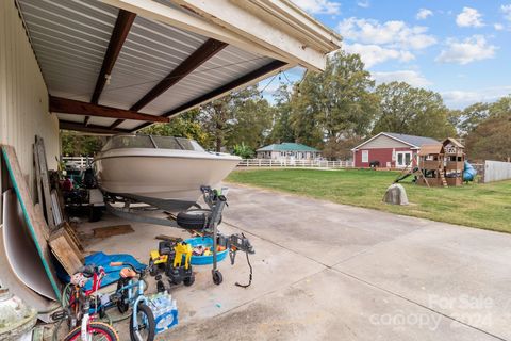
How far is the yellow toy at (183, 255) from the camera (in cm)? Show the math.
Edge pixels: (185, 242), (185, 268)
Real size ≈ 27.4 cm
Size in the image = 268 − 242 = 26 px
Focal length ≈ 260 px
Depth = focal length × real size / size in the image = 260 × 27.4 / 26 = 274.0 cm
